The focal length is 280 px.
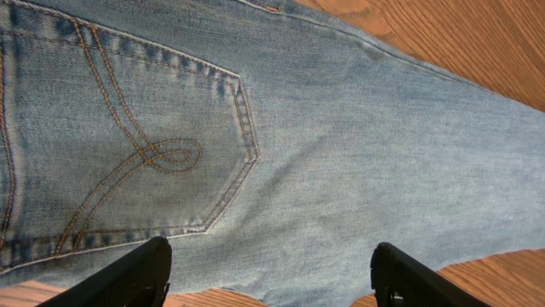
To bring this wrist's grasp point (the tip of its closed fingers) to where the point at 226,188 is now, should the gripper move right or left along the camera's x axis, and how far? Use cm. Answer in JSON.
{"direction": "left", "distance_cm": 3.5}

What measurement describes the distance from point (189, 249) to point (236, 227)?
0.040m

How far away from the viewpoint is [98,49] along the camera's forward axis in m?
0.167

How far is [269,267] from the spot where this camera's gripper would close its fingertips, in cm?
16.6

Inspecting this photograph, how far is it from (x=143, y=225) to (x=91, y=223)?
3.3cm

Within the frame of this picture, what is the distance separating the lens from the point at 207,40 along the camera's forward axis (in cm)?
18.6

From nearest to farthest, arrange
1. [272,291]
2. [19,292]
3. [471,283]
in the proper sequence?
[19,292] < [272,291] < [471,283]

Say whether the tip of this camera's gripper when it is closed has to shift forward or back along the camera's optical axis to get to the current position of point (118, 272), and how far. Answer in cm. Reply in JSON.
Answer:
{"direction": "back", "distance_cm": 2.8}

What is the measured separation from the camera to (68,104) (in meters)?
0.169

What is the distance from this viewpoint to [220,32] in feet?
0.614

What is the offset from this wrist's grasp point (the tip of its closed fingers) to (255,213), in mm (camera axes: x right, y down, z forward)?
(-14, 15, 134)

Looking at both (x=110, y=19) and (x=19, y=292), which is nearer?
(x=110, y=19)

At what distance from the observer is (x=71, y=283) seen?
0.194m

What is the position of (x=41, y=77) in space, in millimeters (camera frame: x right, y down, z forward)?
(-137, -45, 161)

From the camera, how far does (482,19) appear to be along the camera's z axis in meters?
0.258

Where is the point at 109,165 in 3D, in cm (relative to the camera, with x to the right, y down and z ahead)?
(-11.0, 0.7, 18.5)

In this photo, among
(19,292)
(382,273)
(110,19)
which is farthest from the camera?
(19,292)

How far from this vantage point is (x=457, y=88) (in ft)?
0.879

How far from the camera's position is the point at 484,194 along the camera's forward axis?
0.320 meters

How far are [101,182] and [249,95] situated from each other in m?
0.118

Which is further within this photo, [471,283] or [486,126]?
[471,283]

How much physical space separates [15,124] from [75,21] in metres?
0.071

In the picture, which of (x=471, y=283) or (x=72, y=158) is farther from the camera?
(x=471, y=283)

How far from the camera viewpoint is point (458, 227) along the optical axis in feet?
1.048

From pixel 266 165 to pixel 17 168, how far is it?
0.528 feet

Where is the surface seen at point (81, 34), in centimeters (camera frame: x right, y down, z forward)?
(-11.4, -7.1, 16.3)

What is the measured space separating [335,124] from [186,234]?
0.150 meters
